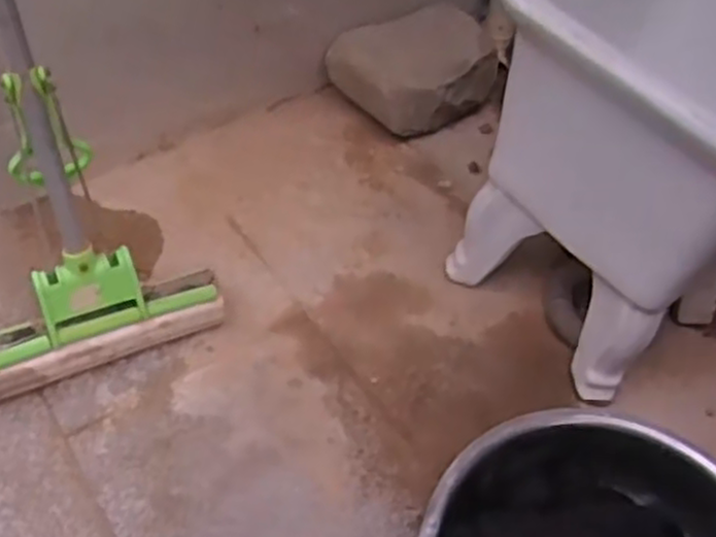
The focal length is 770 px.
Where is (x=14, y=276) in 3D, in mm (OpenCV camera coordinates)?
(-409, 10, 918)

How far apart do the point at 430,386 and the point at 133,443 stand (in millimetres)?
328

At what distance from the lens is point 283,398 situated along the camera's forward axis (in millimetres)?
851

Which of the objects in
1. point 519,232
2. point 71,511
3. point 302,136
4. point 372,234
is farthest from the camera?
point 302,136

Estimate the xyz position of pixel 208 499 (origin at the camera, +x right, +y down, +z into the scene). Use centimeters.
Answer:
(-15.0, 23.2, 77.7)

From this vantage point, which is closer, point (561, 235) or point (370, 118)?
point (561, 235)

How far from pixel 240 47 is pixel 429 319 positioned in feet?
1.45

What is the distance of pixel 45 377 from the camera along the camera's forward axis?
81.3cm

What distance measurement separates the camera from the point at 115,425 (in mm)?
815

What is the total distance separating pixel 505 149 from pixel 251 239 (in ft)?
1.13

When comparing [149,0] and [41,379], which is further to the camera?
[149,0]

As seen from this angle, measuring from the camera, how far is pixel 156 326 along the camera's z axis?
850 millimetres

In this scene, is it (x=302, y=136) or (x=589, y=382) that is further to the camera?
(x=302, y=136)

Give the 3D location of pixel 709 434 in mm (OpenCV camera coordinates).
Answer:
(395, 186, 877)

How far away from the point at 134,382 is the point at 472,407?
1.230 ft

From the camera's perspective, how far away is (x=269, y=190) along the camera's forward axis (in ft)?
3.44

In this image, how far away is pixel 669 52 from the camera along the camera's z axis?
83.0 centimetres

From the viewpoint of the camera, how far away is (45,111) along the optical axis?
69.9cm

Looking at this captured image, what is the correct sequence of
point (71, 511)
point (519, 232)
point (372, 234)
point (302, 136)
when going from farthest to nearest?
point (302, 136) > point (372, 234) > point (519, 232) > point (71, 511)

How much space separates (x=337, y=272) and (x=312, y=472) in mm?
266

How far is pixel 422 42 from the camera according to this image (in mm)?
1097

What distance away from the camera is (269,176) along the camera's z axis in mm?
1063

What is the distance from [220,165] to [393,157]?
245mm
